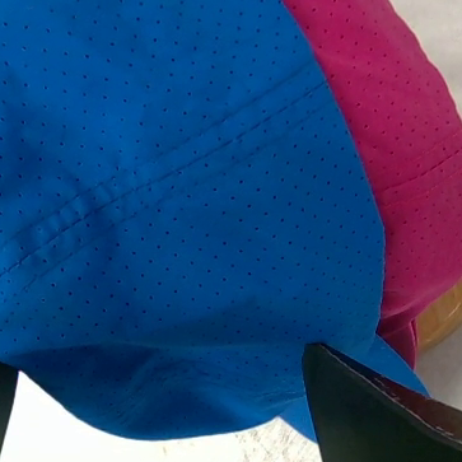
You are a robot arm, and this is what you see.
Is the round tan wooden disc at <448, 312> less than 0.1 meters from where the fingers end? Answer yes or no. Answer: No.
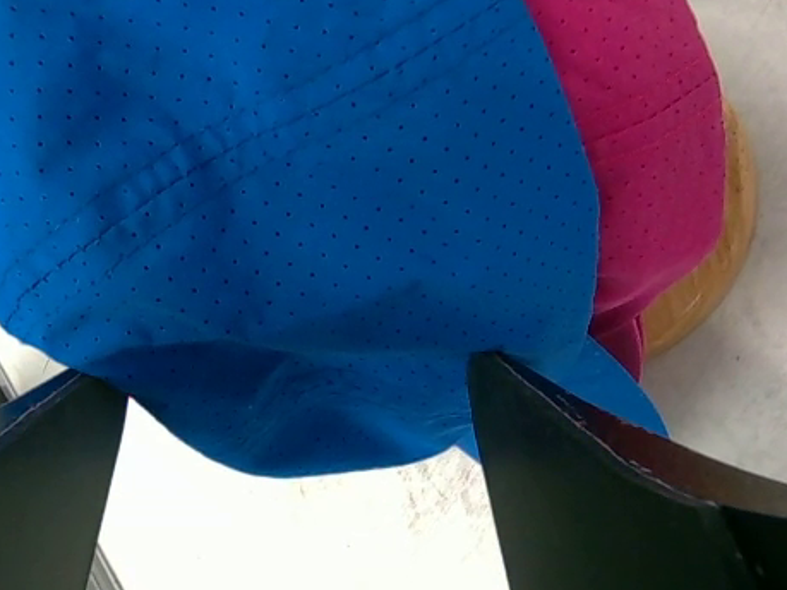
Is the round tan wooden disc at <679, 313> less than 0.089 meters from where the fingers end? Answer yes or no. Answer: No.
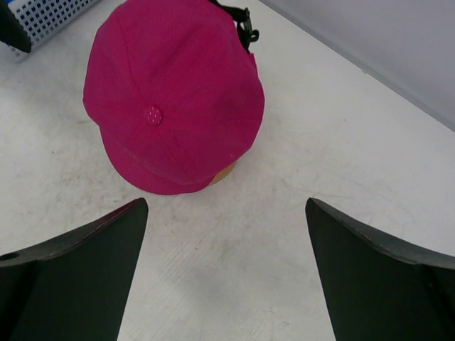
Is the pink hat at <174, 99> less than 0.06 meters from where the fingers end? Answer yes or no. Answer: No.
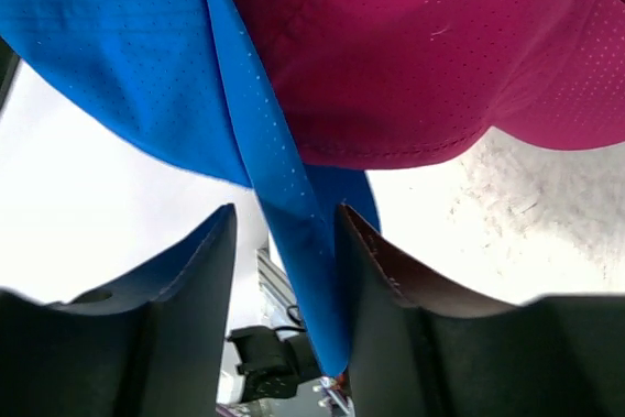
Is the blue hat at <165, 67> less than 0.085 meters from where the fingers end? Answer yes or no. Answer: Yes.
